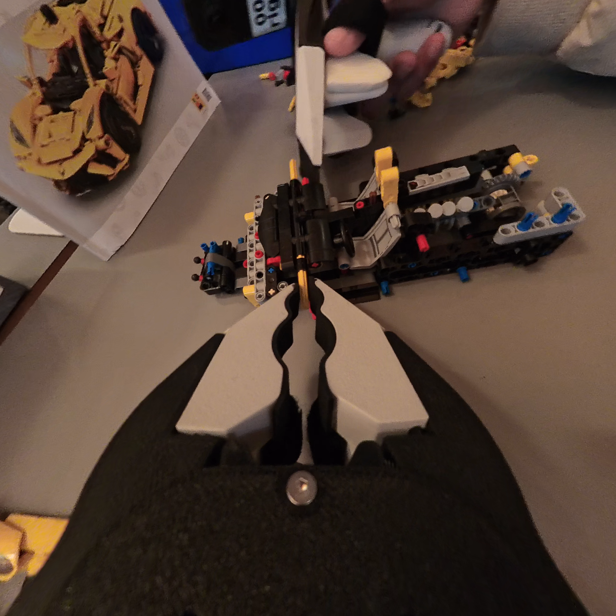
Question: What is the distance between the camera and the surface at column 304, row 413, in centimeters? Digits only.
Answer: 15.2

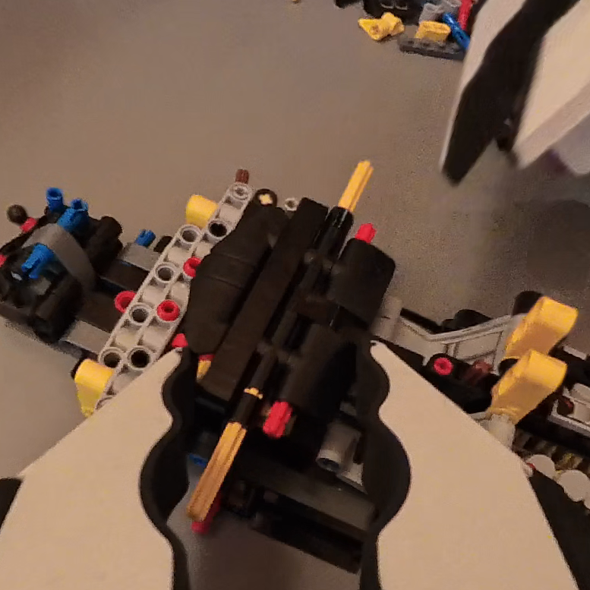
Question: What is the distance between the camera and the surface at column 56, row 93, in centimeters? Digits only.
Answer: 25.2

